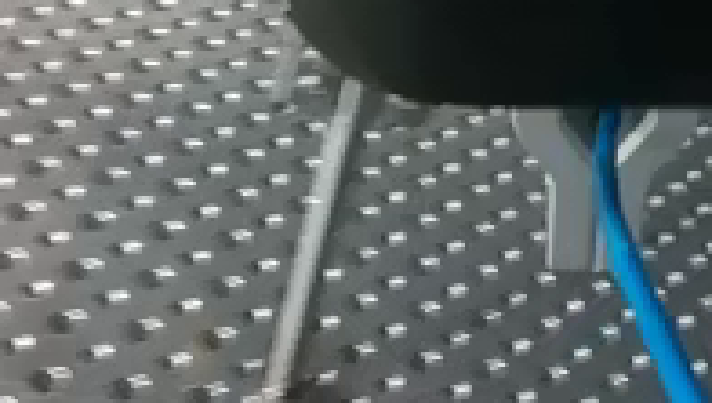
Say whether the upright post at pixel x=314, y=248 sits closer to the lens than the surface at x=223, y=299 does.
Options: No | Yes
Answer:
Yes
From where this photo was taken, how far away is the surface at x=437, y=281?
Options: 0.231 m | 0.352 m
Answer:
0.352 m
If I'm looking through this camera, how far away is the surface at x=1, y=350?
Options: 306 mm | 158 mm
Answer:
306 mm
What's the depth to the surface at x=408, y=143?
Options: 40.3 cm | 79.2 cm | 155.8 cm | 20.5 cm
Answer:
40.3 cm
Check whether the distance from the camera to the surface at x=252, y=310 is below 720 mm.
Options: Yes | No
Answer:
Yes
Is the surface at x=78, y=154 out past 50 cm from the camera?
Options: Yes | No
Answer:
No
